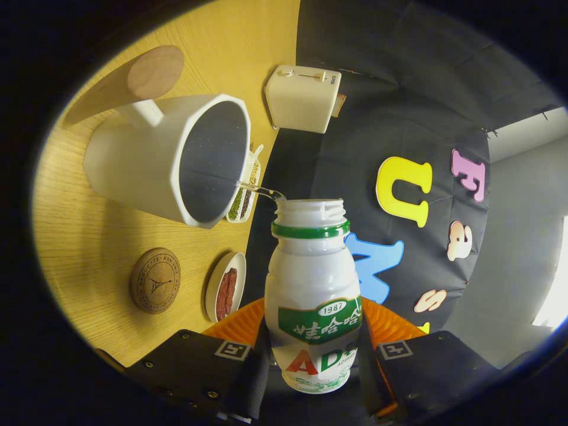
Where along the depth axis is the spot at (394, 342), counting from the camera in cm? Format: JSON
Answer: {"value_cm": 5.8}
Camera-to-bottle at (312, 296) range in cm? Format: JSON
Answer: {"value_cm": 8.1}
Tell me the distance from the viewpoint to the small white dish at (213, 290). [cm] Format: JSON
Answer: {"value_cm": 26.2}
Tell me the distance between the camera and the cup at (170, 160). [cm] Format: JSON
Answer: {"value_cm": 5.5}
